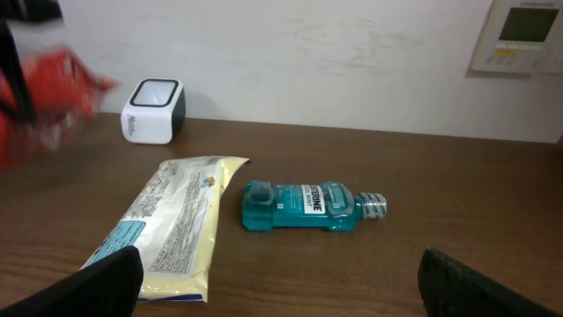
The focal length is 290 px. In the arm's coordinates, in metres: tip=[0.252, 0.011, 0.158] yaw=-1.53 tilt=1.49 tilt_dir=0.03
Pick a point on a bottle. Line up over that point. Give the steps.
Bottle: pixel (323, 206)
Where the gripper would land: below the image
Gap right in the image ≈ 0.056 m
Gap up in the image ≈ 0.198 m
Image right, in the arm's axes = (cos(yaw), sin(yaw)) = (cos(-1.53), sin(-1.53)) = (0.041, -0.999)
Image up, in the arm's axes = (-sin(yaw), cos(yaw)) = (0.999, 0.041)
Move = gap right × image right + gap up × image up = 0.056 × (0.041, -0.999) + 0.198 × (0.999, 0.041) = (0.200, -0.048) m
Target = tip + move = (0.252, 0.011) + (0.200, -0.048) = (0.452, -0.037) m
Length of the move = √(0.200² + (-0.048)²) = 0.206 m
Lined up before moving (within 0.02 m)? 0.206 ≥ 0.02, so no
